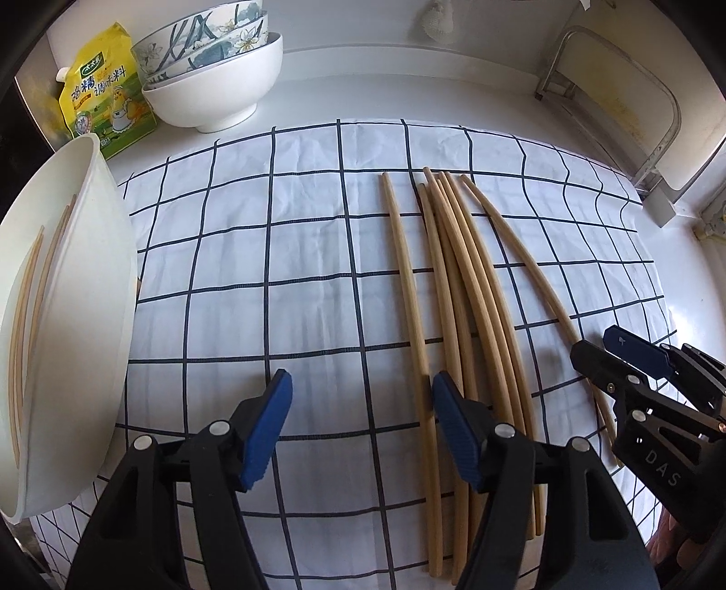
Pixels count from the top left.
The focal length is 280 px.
(1) What's the camera depth reading for point (302,306) (centimeters)? Format: JSON
Solution: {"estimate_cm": 13.8}
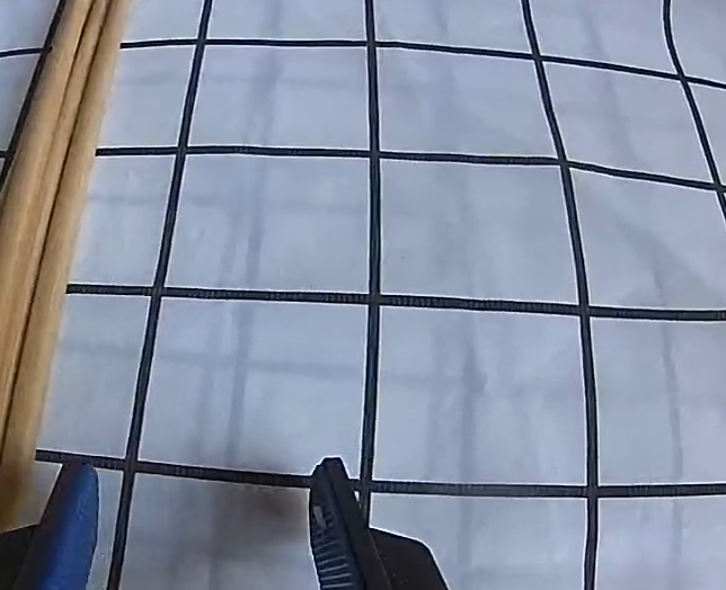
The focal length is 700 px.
(2) What's the camera depth reading for point (392,546) (centimeters)? Format: JSON
Solution: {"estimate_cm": 9.6}
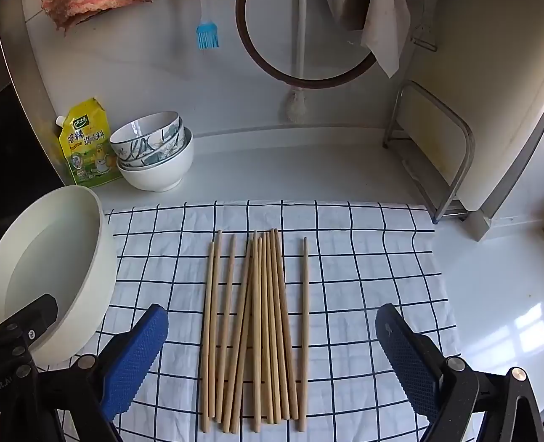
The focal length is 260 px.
(3) What's the camera depth reading for point (445,134) (centimeters)? Format: JSON
Solution: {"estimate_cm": 30.8}
